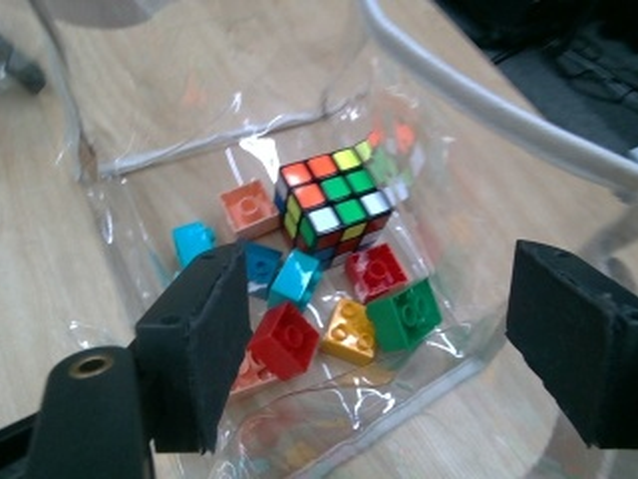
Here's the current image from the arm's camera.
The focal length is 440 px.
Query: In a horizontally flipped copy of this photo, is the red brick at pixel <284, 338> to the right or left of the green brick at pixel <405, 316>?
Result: right
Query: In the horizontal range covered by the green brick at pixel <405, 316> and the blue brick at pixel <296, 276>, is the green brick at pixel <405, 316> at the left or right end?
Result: right
